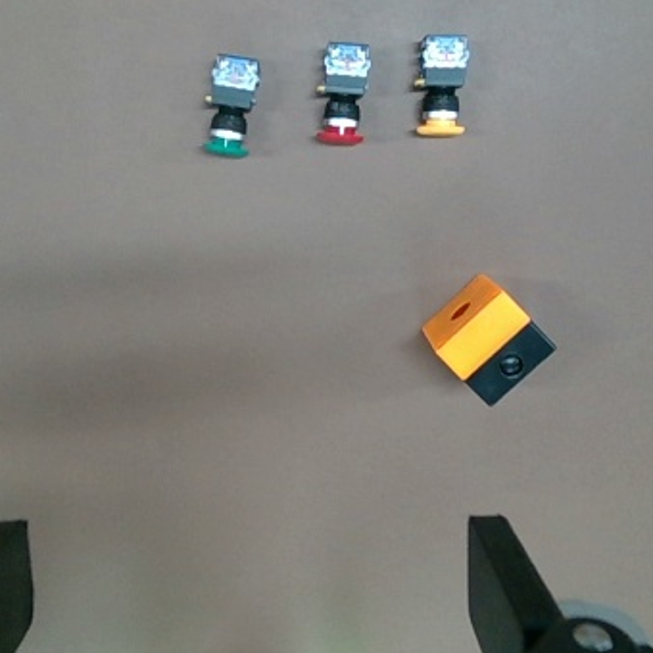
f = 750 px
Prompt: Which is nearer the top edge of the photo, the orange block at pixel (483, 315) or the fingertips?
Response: the orange block at pixel (483, 315)

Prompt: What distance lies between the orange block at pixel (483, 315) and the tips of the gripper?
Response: 44.1 centimeters

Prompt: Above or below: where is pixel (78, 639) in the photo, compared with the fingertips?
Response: below

